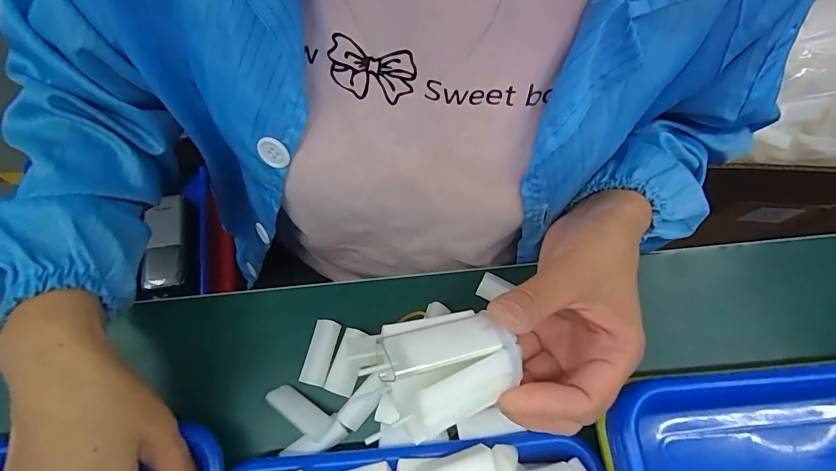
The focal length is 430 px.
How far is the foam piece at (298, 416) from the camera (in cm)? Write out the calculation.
Edge pixels: (272, 389), (326, 433)
Actual span ≈ 4.7 cm
Apparent span = √((326 - 272)² + (433 - 389)²) = 70 px
Distance from the camera = focal length · actual span / apparent span = 430 · 4.7 / 70 = 28.9 cm
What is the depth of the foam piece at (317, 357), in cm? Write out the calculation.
Edge pixels: (330, 319), (310, 385)
Actual span ≈ 4.9 cm
Apparent span = √((330 - 310)² + (385 - 319)²) = 69 px
Distance from the camera = focal length · actual span / apparent span = 430 · 4.9 / 69 = 30.5 cm
